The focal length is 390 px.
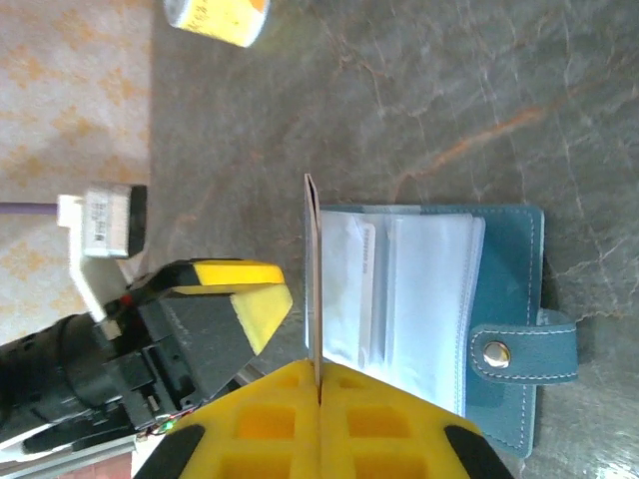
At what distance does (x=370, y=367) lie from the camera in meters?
0.22

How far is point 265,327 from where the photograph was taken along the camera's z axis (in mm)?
210

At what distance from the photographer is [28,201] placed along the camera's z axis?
57.9 centimetres

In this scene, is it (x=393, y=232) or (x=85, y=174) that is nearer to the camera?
(x=393, y=232)

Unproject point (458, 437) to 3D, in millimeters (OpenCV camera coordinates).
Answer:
(21, 31, 60)

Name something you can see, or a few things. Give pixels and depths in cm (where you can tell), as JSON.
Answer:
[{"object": "clear sleeve", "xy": [429, 289]}, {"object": "open teal card holder", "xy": [504, 261], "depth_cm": 16.5}, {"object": "edge-on credit card", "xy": [312, 264]}]

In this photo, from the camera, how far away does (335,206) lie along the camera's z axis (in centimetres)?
25.6

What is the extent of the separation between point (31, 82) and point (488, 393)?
700 millimetres

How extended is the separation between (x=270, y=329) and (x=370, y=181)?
0.338ft

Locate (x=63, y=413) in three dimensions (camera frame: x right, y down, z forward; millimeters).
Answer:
(-148, 101, 219)

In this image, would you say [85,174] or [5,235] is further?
[85,174]

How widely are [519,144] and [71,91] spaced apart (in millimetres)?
665

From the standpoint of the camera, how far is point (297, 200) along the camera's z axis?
0.953 ft

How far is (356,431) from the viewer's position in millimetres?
70

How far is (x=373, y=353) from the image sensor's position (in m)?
0.22

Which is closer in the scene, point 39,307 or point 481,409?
point 481,409

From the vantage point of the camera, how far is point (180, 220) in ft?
1.63

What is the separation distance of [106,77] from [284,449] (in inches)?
28.27
